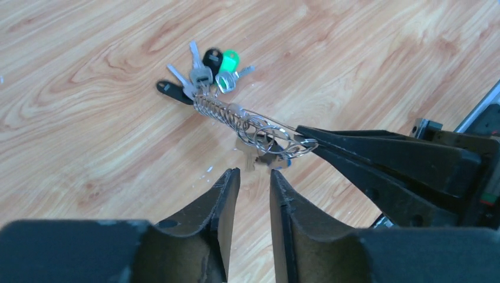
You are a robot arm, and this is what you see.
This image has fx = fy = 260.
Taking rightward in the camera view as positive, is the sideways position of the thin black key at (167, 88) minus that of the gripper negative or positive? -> Negative.
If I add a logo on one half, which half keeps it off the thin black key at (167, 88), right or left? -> Right.
